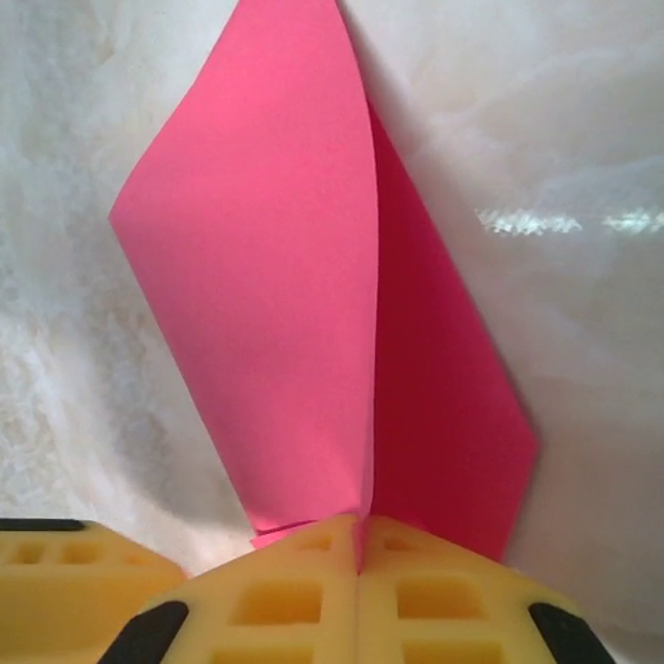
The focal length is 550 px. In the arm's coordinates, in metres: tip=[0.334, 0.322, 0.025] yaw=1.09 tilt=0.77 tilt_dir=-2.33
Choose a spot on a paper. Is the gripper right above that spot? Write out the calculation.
Paper: at (338, 360)
Spot straight below the gripper: (408, 512)
Gap right in the image: about -0.018 m
Gap up in the image: about 0.026 m
Image right, in the arm's axes = (cos(yaw), sin(yaw)) = (cos(1.09), sin(1.09)) = (0.462, 0.887)
Image up, in the arm's axes = (-sin(yaw), cos(yaw)) = (-0.887, 0.462)
Move = gap right * image right + gap up * image up = -0.018 * (0.462, 0.887) + 0.026 * (-0.887, 0.462) = (-0.031, -0.004) m
Target = tip + move = (0.334, 0.322) + (-0.031, -0.004) = (0.303, 0.318) m
Distance to move = sqrt((-0.031)^2 + (-0.004)^2) = 0.031 m
Lined up (within 0.02 m)? 0.031 >= 0.02, so no
